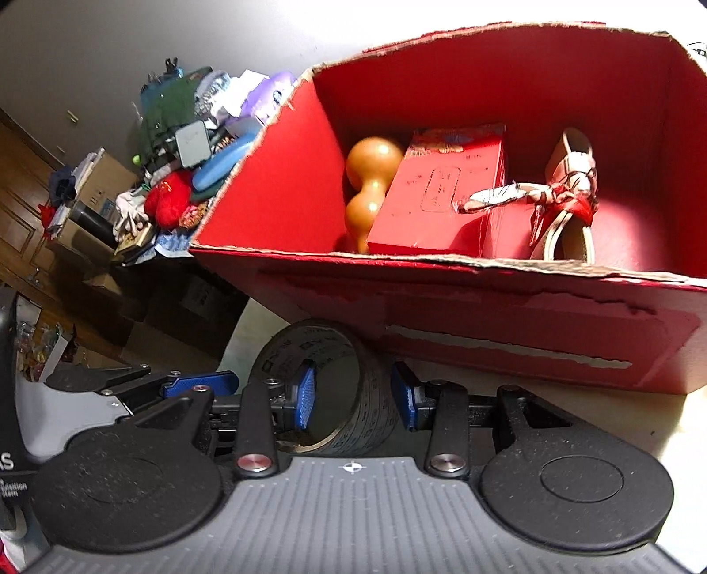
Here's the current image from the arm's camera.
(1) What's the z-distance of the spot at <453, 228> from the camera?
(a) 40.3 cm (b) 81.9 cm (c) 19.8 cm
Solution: (c) 19.8 cm
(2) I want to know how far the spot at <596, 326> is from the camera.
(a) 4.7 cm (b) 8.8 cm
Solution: (b) 8.8 cm
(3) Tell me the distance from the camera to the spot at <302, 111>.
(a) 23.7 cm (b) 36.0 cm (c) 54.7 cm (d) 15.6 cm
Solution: (a) 23.7 cm
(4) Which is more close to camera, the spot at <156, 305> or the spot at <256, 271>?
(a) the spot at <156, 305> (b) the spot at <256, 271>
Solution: (b) the spot at <256, 271>
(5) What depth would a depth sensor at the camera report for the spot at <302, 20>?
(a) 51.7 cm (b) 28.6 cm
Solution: (a) 51.7 cm
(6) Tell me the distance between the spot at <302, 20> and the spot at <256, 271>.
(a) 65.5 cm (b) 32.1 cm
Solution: (a) 65.5 cm
